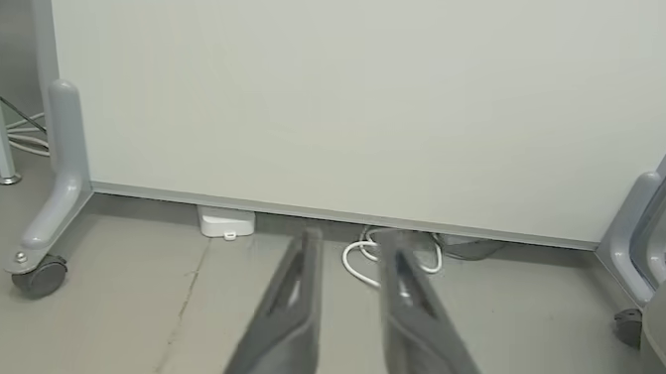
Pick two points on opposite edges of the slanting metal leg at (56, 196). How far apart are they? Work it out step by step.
Real size ≈ 23.7 cm
Endpoints: (40, 262), (80, 103)
Apparent size = √((80 − 40)² + (262 − 103)²) = 164 px
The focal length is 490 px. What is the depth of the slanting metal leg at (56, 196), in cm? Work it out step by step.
Depth = focal length × real size / apparent size = 490 × 23.7 / 164 = 70.8 cm
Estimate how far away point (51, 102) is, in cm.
68.7
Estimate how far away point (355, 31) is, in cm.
67.1
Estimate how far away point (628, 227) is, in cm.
89.4
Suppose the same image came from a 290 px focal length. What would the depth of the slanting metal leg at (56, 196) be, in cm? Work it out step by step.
Depth = focal length × real size / apparent size = 290 × 23.7 / 164 = 41.9 cm
